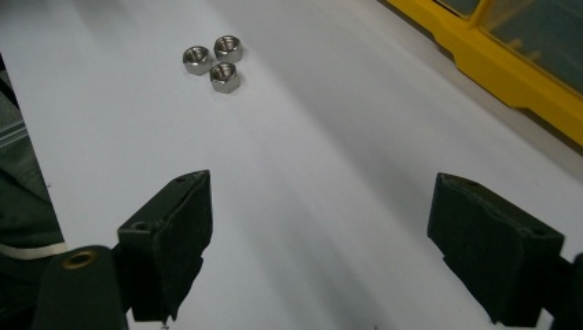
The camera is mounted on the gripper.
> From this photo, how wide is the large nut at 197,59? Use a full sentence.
The large nut at 197,59 measures 2.2 centimetres across.
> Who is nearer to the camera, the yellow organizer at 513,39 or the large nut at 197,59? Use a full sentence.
Of the two, the yellow organizer at 513,39 and the large nut at 197,59, the one nearest the camera is the yellow organizer.
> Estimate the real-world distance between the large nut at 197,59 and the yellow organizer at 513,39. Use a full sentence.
A straight line from the large nut at 197,59 to the yellow organizer at 513,39 would be 23.1 centimetres long.
